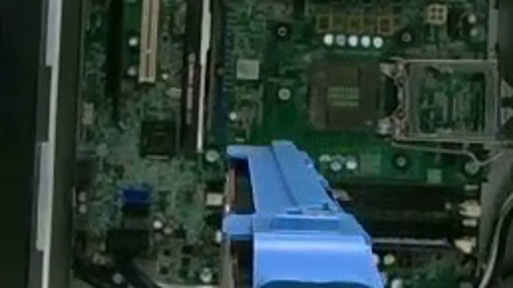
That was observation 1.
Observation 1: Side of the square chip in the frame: right.
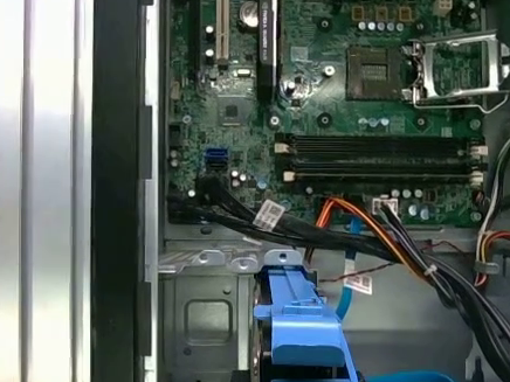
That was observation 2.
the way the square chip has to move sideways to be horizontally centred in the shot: left.
